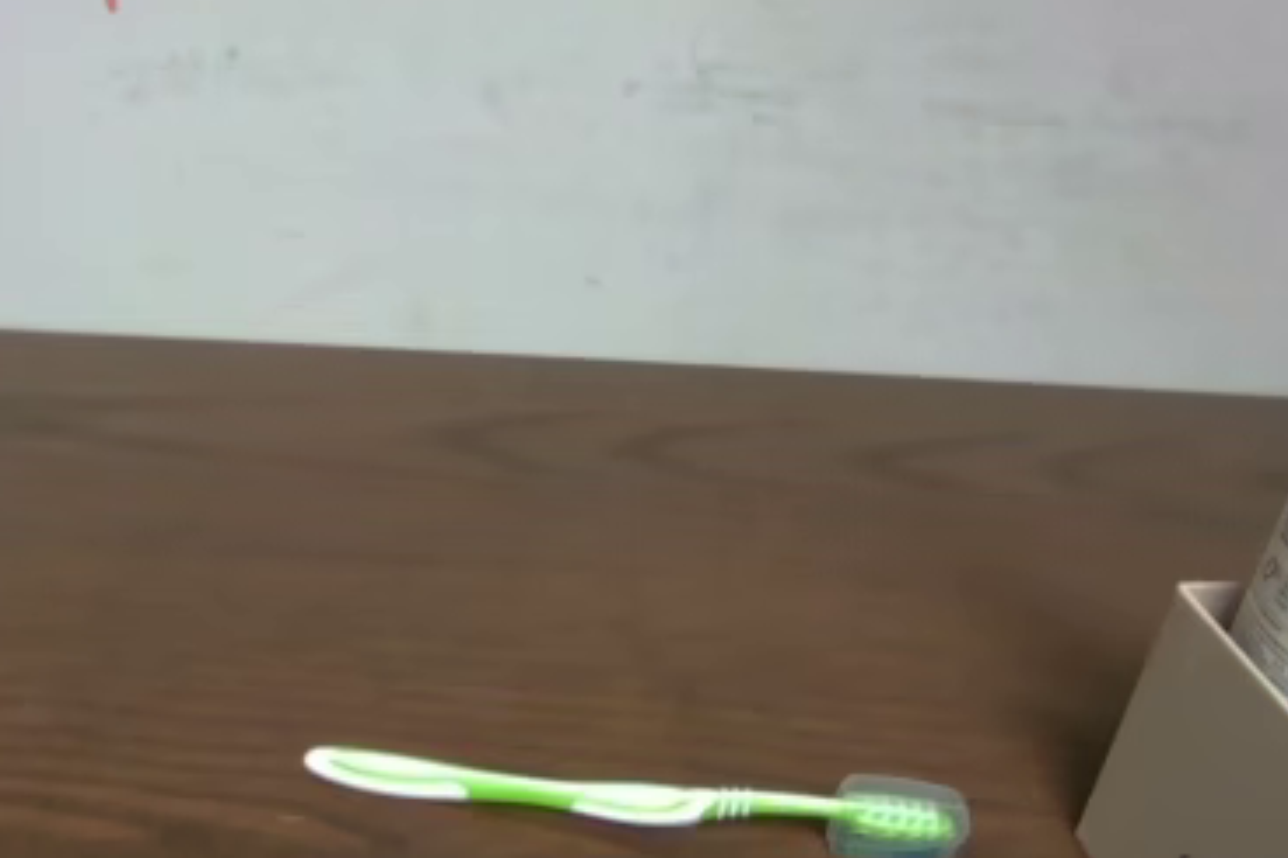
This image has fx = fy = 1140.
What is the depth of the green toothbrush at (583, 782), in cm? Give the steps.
Real size ≈ 19.3 cm
Opposite edges: (313, 749), (966, 831)
Size in pixels = √((966 - 313)² + (831 - 749)²) = 658 px
Distance from the camera = focal length × real size / size in pixels = 1140 × 19.3 / 658 = 33.4 cm
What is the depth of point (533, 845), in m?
0.324
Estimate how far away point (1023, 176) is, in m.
0.571
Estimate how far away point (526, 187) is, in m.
0.568
